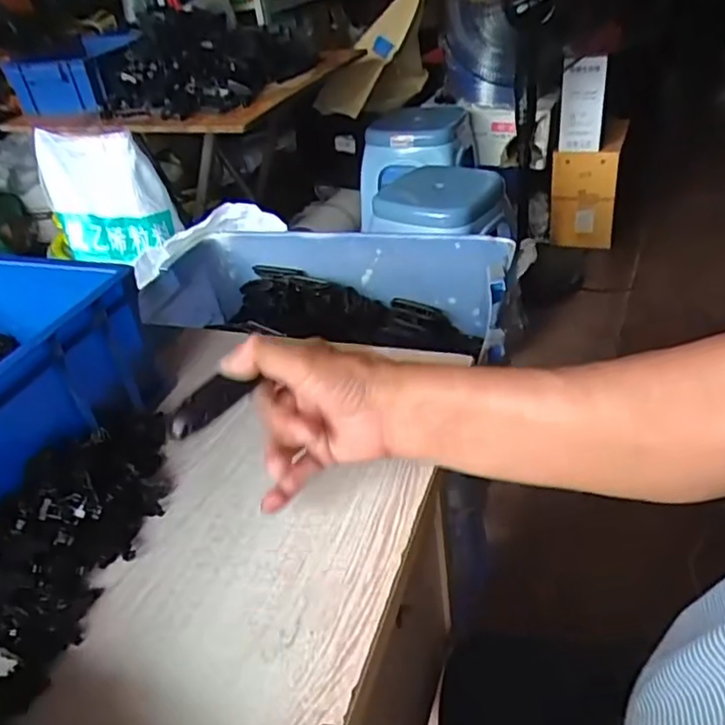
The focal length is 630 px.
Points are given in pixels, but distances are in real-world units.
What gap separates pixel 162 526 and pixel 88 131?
1.242 m

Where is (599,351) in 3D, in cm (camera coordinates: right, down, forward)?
(71.0, -3.3, 189.0)

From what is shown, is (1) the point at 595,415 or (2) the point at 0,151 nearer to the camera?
(1) the point at 595,415

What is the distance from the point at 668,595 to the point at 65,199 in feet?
4.738

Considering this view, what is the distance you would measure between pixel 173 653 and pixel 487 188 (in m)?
1.497

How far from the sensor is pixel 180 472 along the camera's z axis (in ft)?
1.659

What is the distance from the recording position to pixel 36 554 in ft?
1.365

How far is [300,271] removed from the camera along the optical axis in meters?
0.973

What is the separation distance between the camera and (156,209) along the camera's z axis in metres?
1.482

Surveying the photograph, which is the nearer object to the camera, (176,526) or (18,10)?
(176,526)

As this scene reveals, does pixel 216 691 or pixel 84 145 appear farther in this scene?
pixel 84 145

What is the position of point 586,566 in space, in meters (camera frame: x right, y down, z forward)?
(0.284, 0.258, 0.799)

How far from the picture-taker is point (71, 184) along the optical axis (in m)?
1.443

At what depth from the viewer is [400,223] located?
155.5cm

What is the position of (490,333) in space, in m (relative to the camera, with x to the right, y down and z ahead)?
(0.137, -0.031, 0.676)

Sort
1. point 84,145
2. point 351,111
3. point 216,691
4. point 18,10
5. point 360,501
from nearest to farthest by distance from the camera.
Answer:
point 216,691 < point 360,501 < point 84,145 < point 351,111 < point 18,10

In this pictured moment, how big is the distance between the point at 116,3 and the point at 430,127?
144.9 centimetres

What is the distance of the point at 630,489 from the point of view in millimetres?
385

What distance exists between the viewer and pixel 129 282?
1.702 feet

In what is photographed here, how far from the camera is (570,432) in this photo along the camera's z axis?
376mm

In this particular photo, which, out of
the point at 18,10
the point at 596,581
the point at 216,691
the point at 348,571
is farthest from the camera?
the point at 18,10

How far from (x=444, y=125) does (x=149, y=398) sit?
156.2 centimetres

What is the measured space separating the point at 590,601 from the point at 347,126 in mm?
1741
